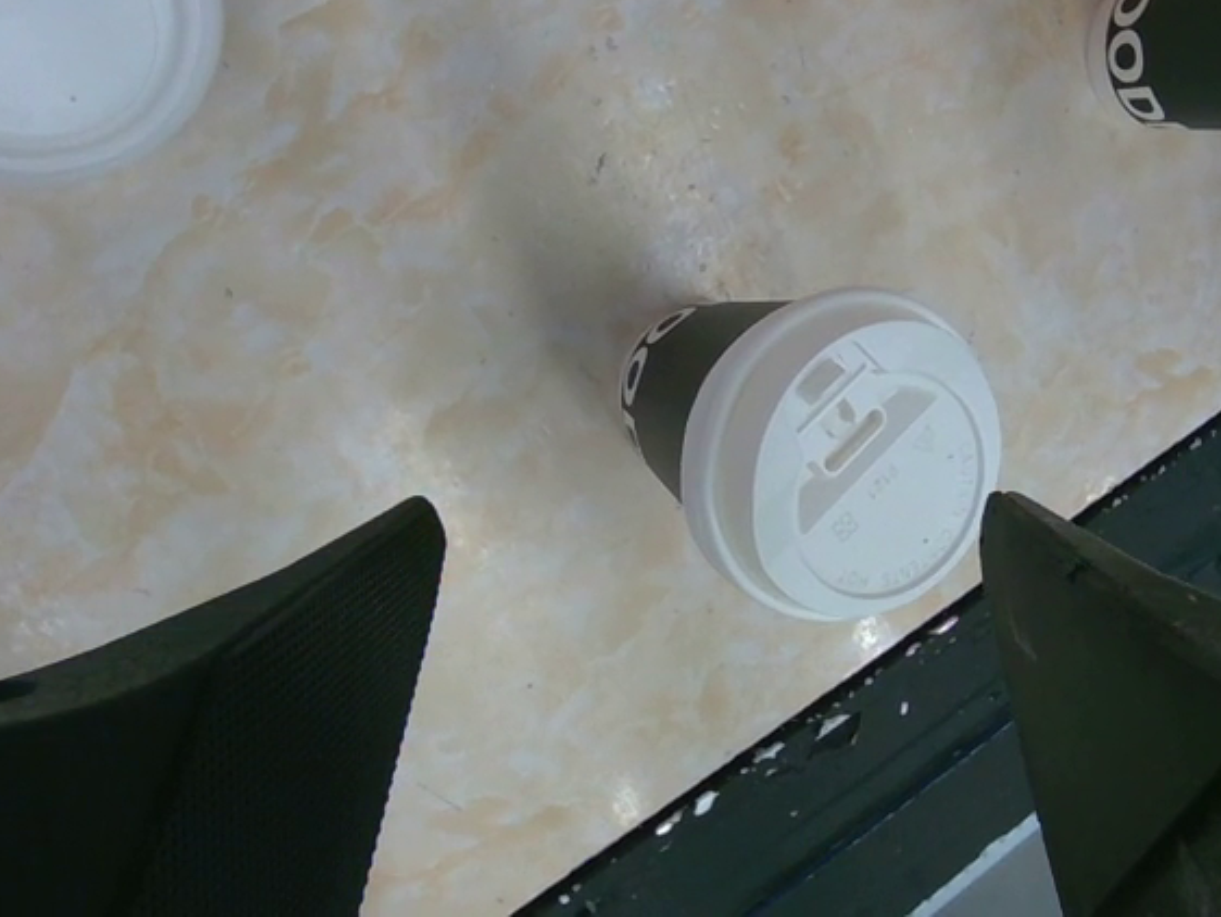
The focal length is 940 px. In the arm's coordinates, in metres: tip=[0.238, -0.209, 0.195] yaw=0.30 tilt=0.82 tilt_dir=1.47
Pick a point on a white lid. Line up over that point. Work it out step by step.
White lid: at (846, 429)
Going straight down, the gripper lands at: (500, 389)
Error right in the image: about 0.062 m
Error up in the image: about 0.001 m
Image right, in the arm's axes = (cos(yaw), sin(yaw)) = (cos(0.30), sin(0.30)) = (0.955, 0.296)
Image up, in the arm's axes = (-sin(yaw), cos(yaw)) = (-0.296, 0.955)
Move = error right * image right + error up * image up = 0.062 * (0.955, 0.296) + 0.001 * (-0.296, 0.955) = (0.059, 0.019) m
Target = tip + move = (0.238, -0.209) + (0.059, 0.019) = (0.297, -0.190) m
Distance to move = sqrt(0.059^2 + 0.019^2) = 0.062 m
Already lined up (within 0.02 m)? 0.062 >= 0.02, so no
